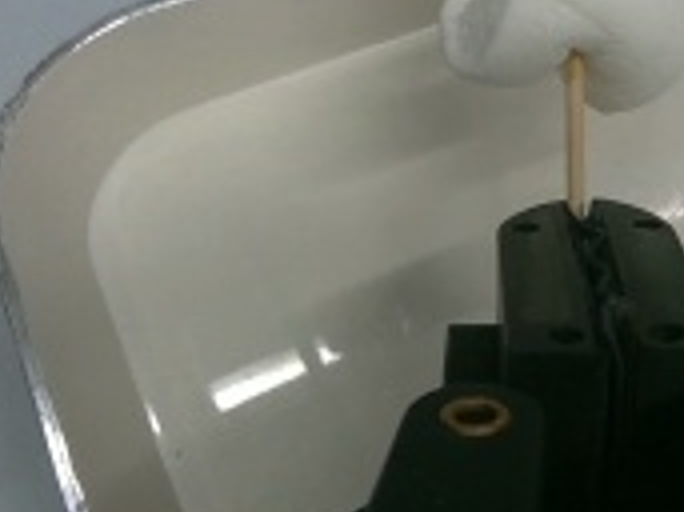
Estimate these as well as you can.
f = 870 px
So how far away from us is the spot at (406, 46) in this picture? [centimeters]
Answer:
It's 15.2 cm away.
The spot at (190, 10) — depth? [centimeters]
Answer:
Estimated at 13.8 cm.
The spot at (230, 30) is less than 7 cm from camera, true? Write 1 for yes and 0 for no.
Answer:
0
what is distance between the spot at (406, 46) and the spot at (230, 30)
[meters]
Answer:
~0.030 m
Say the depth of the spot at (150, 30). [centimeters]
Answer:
Roughly 13.7 cm.
